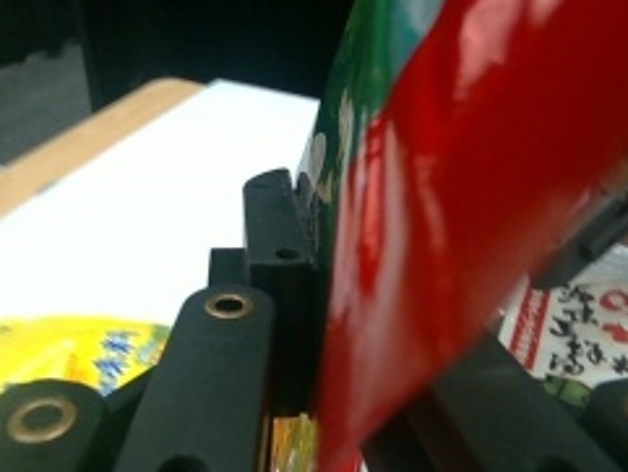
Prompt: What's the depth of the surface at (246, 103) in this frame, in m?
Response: The distance between the lens and the surface at (246, 103) is 0.589 metres.

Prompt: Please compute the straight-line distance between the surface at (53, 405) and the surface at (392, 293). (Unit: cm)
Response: In the real scene, the surface at (53, 405) and the surface at (392, 293) are separated by 3.9 centimetres, point to point.

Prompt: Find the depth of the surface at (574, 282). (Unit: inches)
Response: The distance from the camera to the surface at (574, 282) is 13.4 inches.

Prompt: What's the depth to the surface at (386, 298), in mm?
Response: The camera sees the surface at (386, 298) at a depth of 66 millimetres.

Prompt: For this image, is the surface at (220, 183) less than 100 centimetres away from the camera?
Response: Yes.

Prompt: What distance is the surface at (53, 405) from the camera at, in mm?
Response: The depth of the surface at (53, 405) is 59 millimetres.

